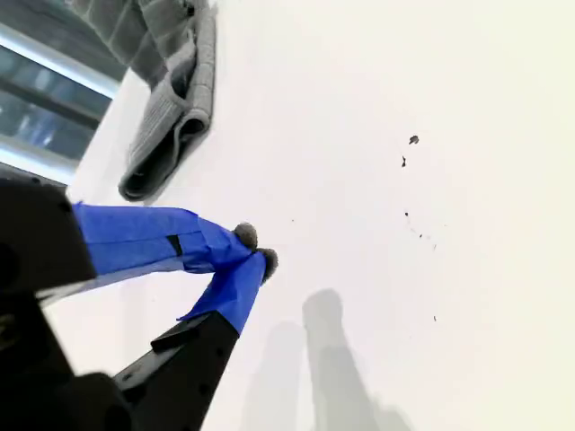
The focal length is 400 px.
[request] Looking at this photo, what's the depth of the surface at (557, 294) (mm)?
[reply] 99
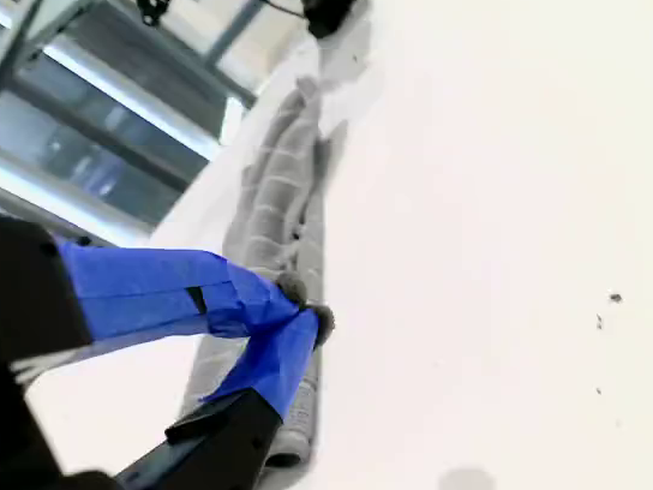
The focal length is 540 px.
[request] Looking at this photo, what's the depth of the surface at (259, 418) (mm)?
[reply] 100
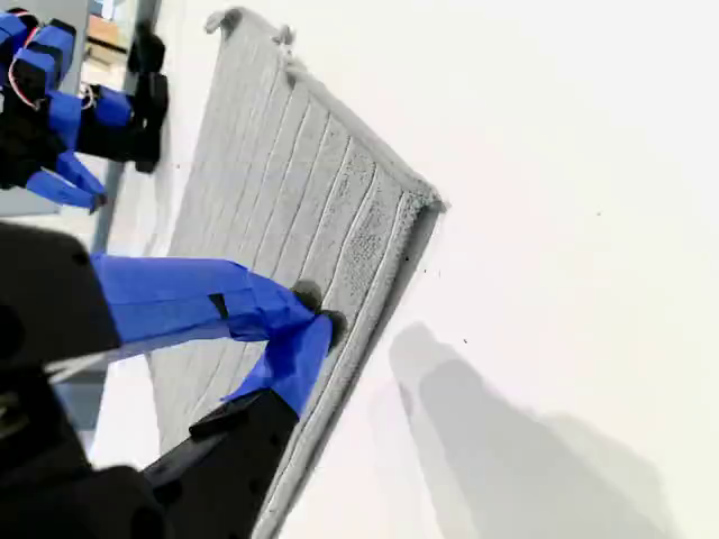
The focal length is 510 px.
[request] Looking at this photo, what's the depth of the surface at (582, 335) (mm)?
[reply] 105
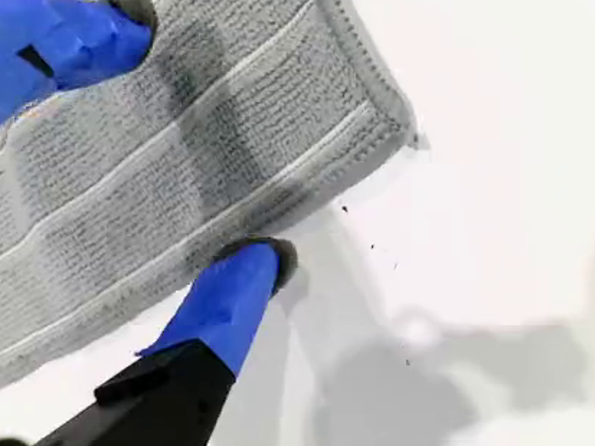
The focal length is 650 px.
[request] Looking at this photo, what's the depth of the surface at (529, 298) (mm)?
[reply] 127
